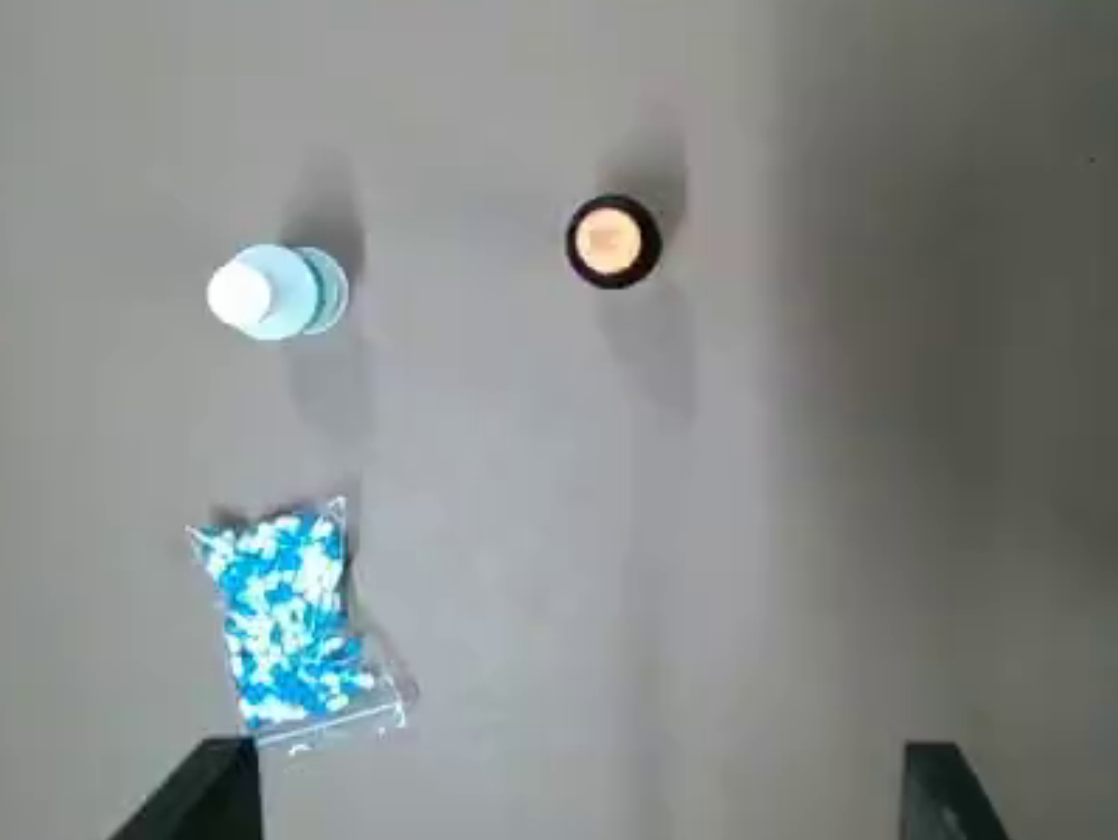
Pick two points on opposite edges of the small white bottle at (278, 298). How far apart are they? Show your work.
True span ≈ 4.4 cm
Edge pixels: (278, 245), (278, 338)
Span in the image = 338 - 245 = 93 px
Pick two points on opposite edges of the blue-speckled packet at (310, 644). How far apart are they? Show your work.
True span ≈ 12.9 cm
Edge pixels: (275, 515), (334, 732)
Span in the image = sqrt((334 - 275)^2 + (732 - 515)^2) = 225 px
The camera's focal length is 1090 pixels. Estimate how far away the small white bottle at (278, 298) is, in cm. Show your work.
Depth = focal length * true span / span in the image = 1090 * 4.4 / 93 = 51.6 cm
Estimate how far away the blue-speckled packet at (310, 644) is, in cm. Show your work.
Depth = focal length * true span / span in the image = 1090 * 12.9 / 225 = 62.5 cm
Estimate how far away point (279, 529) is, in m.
0.596
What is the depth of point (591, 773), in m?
0.617
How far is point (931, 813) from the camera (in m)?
0.121
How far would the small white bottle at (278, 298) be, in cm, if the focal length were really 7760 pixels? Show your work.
Depth = focal length * true span / span in the image = 7760 * 4.4 / 93 = 367.1 cm
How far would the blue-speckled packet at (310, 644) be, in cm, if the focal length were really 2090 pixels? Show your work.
Depth = focal length * true span / span in the image = 2090 * 12.9 / 225 = 119.8 cm
